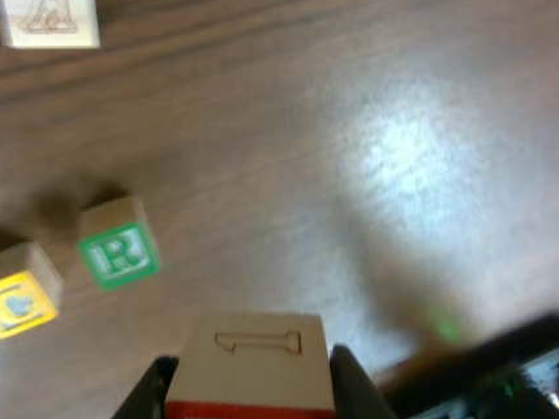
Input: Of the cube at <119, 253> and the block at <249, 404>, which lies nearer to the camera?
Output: the block
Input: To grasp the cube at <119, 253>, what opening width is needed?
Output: ~3.2 cm
